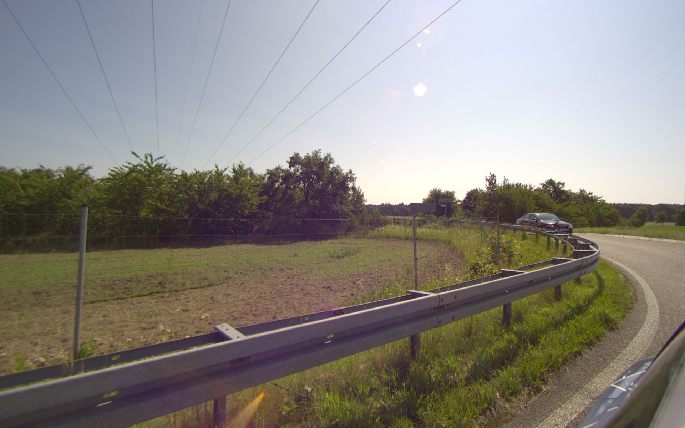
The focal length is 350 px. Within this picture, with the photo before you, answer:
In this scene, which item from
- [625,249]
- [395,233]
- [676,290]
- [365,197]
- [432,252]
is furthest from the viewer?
[365,197]

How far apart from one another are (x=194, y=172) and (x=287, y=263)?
13.9m

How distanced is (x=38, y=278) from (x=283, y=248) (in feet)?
39.4

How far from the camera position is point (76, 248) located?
21236 millimetres

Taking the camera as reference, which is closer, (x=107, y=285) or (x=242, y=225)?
(x=107, y=285)

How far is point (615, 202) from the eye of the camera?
6941cm

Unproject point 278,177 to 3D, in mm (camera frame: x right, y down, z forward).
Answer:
(-5177, -2713, 31108)

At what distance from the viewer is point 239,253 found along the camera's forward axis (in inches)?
769

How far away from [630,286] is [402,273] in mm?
6925

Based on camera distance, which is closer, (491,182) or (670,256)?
(670,256)

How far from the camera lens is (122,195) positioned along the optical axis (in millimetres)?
25181

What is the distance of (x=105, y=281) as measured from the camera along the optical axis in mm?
11549

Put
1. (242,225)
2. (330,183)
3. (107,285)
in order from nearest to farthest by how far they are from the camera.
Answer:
(107,285)
(242,225)
(330,183)

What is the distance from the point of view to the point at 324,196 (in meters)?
30.2

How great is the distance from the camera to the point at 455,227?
30.6 meters

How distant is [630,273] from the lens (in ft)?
28.6

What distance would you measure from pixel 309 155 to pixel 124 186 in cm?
1485

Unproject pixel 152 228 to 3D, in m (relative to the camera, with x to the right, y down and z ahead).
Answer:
(-12.18, 1.18, 23.29)

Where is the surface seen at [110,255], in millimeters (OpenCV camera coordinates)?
(-11645, 2228, 18125)

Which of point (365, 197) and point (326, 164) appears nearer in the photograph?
point (326, 164)

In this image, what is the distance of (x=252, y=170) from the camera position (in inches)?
1238

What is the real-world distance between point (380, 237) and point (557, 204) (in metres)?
38.0

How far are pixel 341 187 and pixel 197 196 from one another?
11.9 meters
